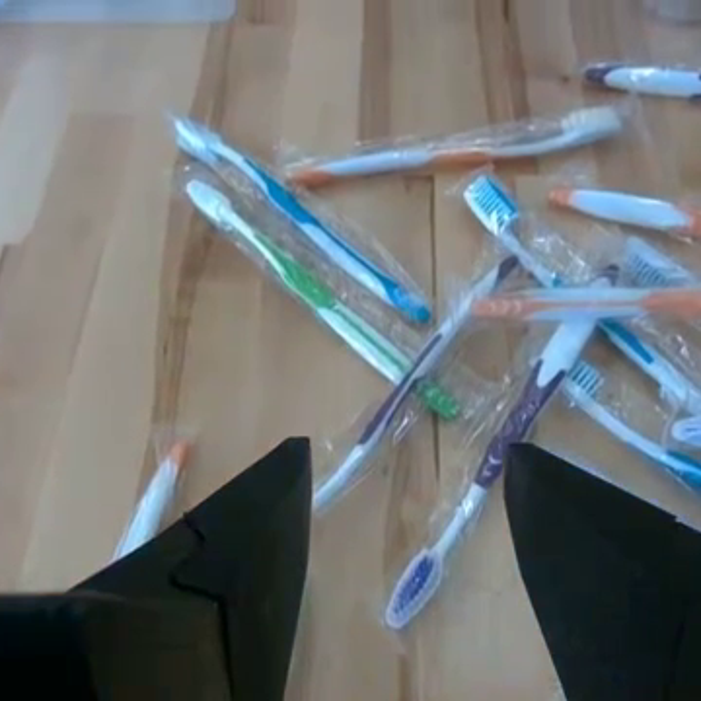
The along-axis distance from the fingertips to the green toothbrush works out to 7.2 inches.
